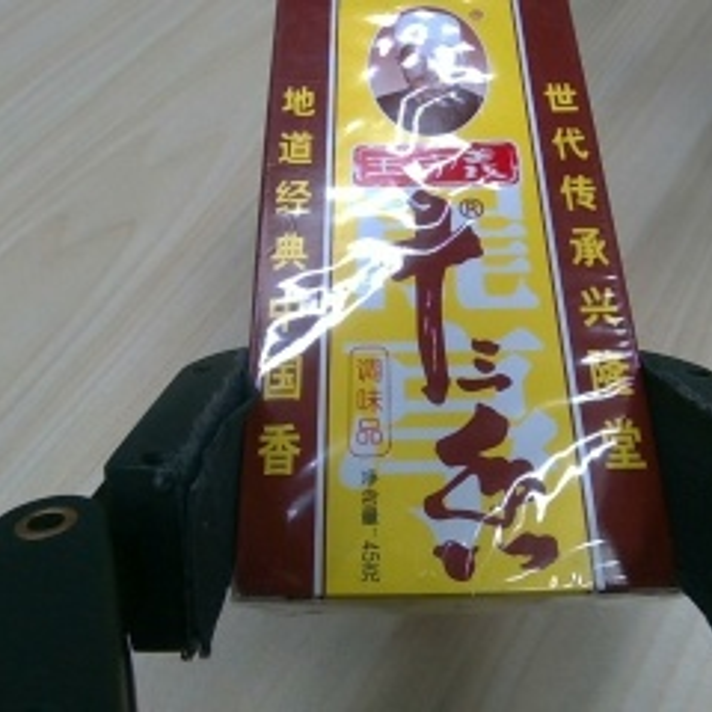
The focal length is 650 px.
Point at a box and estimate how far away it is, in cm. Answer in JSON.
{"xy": [449, 464], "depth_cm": 7.8}
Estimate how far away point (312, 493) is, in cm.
7.7
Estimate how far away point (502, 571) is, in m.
0.073
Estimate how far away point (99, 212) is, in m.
0.199
